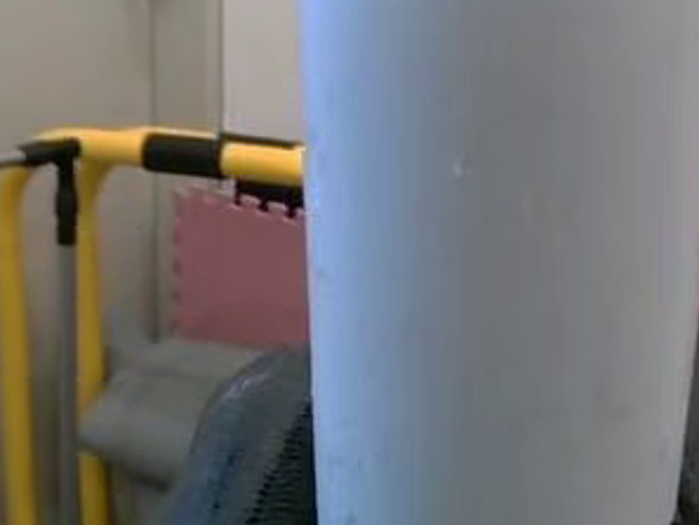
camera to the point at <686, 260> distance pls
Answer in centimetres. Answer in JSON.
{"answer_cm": 6}
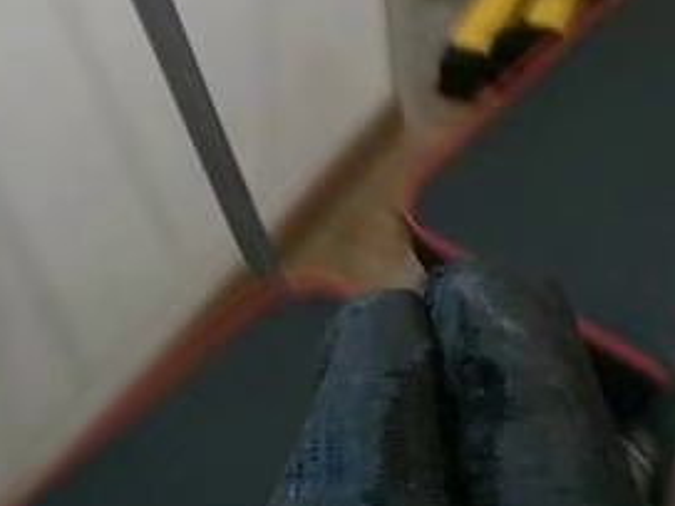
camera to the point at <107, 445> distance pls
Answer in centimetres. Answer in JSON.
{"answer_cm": 45}
